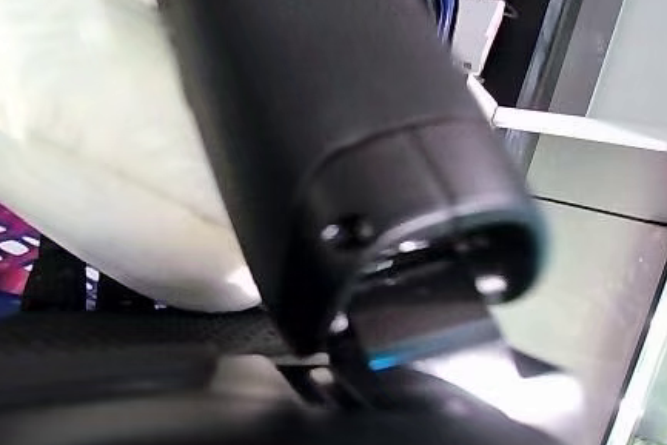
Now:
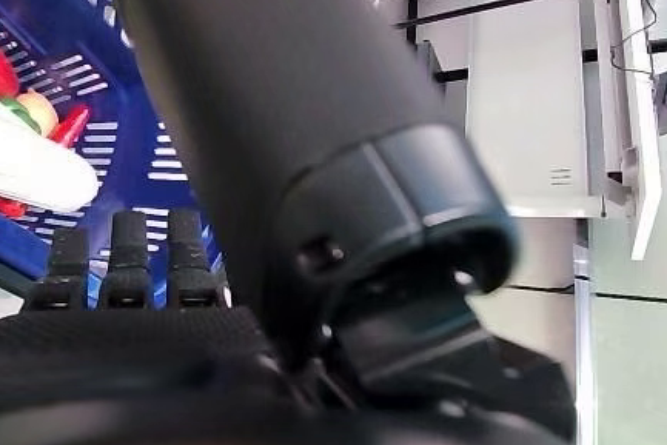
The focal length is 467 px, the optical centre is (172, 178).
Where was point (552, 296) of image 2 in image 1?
[648, 228]
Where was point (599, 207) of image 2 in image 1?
out of view
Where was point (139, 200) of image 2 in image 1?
hidden
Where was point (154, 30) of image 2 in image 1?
on the gripper
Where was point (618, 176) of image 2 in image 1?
out of view
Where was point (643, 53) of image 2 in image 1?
out of view
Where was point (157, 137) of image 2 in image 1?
hidden
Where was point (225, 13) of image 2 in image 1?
moved
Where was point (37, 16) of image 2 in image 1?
out of view
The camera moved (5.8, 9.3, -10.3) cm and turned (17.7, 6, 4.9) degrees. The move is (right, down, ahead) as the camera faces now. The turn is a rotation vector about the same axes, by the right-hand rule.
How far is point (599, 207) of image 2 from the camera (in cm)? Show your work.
Match in image 1: out of view, so can't triangulate
Depth: about 122.8 cm
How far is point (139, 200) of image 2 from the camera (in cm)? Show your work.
Match in image 1: hidden, so can't triangulate
Depth: about 47.5 cm
